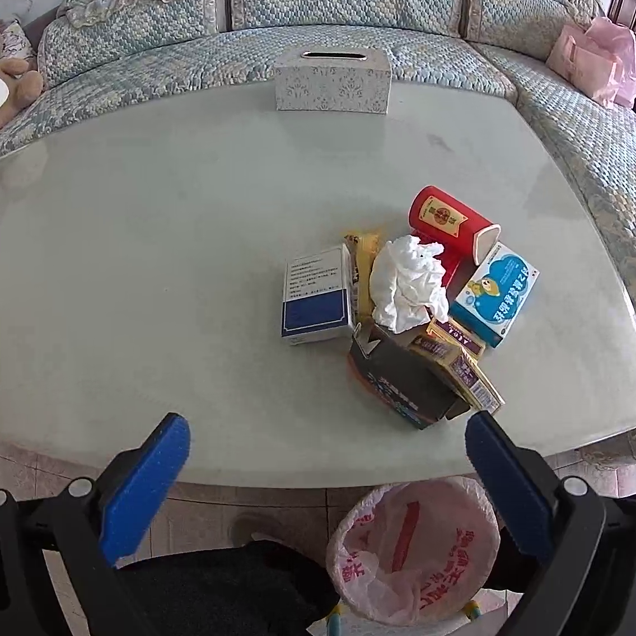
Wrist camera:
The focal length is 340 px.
Q: which is tinier in reality, the patterned tissue box at (316, 78) or the white tissue at (406, 275)?
(A) the white tissue
(B) the patterned tissue box
A: (A) the white tissue
Q: The plastic bag at (415, 548) stays put; if you carried the patterned tissue box at (316, 78) there, would you move it right or left across the image?
(A) left
(B) right
A: (B) right
Q: In the photo, compared with the plastic bag at (415, 548), is the patterned tissue box at (316, 78) down or up?
(A) down
(B) up
A: (B) up
Q: The plastic bag at (415, 548) doesn't move, so does the white tissue at (406, 275) have to travel farther from the camera or closer to the camera to get to it?
(A) farther
(B) closer
A: (A) farther
Q: Relative to the photo, should the white tissue at (406, 275) be pushed down or up so it arrives at the plastic bag at (415, 548)?
(A) up
(B) down
A: (B) down
